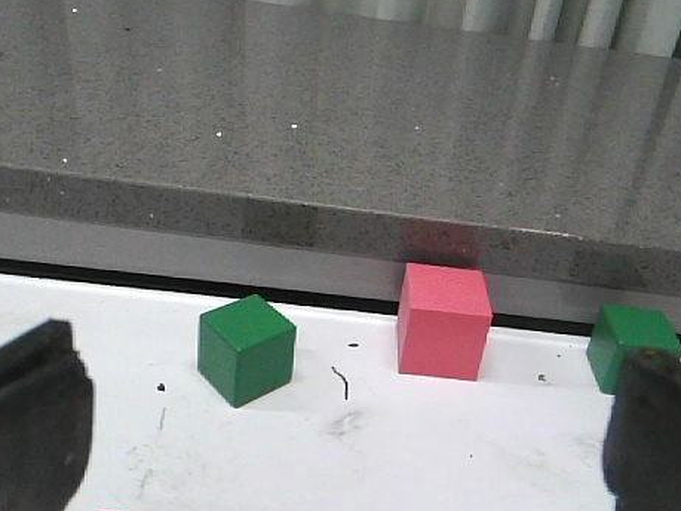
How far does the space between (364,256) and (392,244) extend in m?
0.025

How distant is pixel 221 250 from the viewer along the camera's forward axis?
585 millimetres

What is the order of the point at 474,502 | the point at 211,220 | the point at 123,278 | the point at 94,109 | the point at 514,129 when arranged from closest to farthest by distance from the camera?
the point at 474,502
the point at 211,220
the point at 123,278
the point at 94,109
the point at 514,129

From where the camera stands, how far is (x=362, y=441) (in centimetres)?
48.3

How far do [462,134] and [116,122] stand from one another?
324mm

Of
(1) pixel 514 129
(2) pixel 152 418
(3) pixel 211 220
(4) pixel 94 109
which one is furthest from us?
(1) pixel 514 129

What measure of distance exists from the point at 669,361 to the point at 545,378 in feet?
1.606

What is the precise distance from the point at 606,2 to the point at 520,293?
2.238ft

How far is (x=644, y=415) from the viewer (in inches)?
3.59

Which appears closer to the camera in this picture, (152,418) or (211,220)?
(152,418)

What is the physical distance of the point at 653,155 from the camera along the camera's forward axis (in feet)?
2.386

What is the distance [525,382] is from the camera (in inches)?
21.67

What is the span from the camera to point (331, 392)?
0.520 metres

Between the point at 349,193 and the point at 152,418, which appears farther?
the point at 349,193

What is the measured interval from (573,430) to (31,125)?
1.605 feet

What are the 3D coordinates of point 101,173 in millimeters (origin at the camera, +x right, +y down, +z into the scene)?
(-181, -63, 558)

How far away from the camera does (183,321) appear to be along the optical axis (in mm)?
568

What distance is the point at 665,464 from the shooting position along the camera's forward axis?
88 mm

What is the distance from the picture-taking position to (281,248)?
0.581m

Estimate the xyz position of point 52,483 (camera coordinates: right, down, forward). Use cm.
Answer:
(-3.5, 2.8, 9.2)

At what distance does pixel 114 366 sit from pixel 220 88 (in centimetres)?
33.6

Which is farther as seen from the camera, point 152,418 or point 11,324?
point 11,324

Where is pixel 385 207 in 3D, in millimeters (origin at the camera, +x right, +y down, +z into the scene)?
(35, -38, 563)
